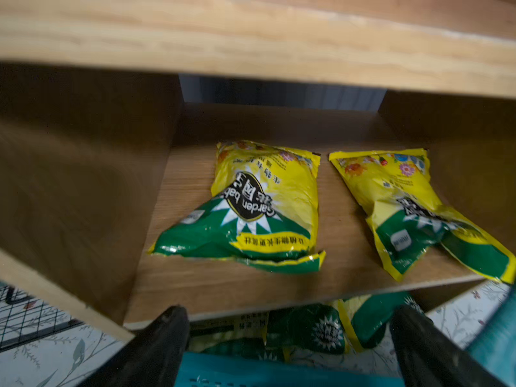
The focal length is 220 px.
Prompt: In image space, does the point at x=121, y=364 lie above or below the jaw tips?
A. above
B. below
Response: B

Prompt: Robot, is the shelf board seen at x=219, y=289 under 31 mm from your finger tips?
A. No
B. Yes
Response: A

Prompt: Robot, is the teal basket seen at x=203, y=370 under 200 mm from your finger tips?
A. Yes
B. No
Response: A

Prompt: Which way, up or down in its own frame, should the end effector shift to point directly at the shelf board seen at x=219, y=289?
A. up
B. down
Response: B

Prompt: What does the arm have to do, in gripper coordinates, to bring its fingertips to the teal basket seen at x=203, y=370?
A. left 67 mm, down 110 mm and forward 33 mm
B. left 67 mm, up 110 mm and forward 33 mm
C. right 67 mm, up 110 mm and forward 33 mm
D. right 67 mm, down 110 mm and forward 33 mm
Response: A

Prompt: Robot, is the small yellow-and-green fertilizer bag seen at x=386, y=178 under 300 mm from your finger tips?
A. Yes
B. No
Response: A

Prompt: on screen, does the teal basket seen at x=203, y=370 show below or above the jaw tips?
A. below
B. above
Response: A

